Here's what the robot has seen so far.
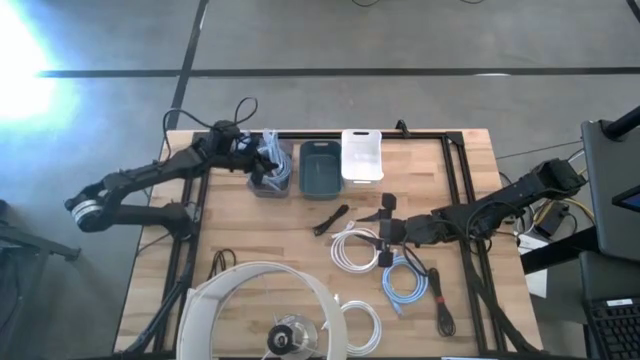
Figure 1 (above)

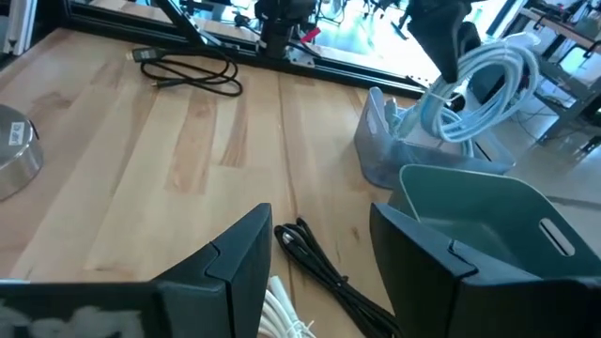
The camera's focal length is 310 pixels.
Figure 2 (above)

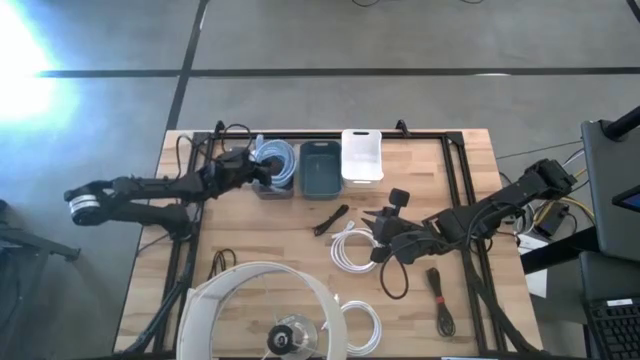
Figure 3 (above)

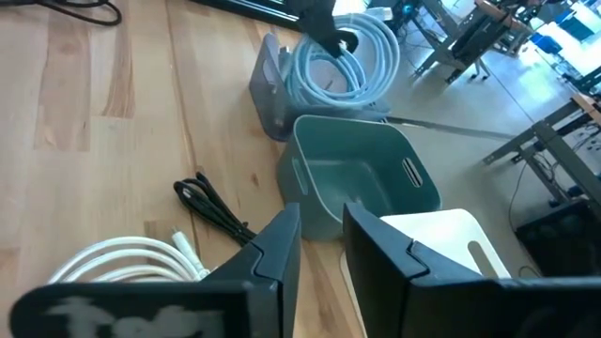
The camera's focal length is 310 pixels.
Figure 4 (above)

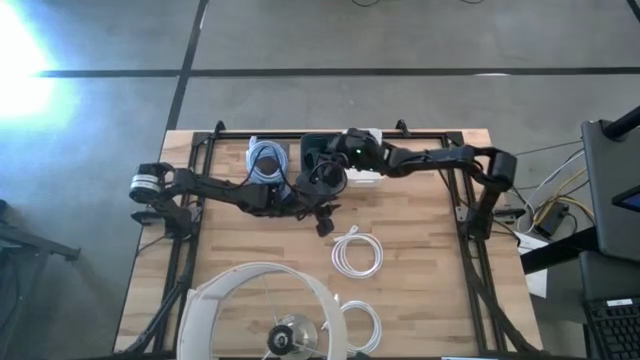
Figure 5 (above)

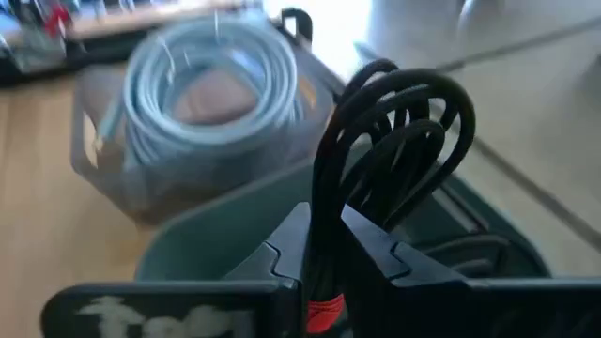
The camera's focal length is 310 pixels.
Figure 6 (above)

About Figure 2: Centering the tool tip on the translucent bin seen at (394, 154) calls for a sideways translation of 11.2 cm right.
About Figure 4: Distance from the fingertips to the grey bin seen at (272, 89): 33.6 cm.
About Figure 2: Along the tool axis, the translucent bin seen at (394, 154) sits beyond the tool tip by 28.3 cm.
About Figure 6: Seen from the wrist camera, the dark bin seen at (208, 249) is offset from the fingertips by 7.4 cm left.
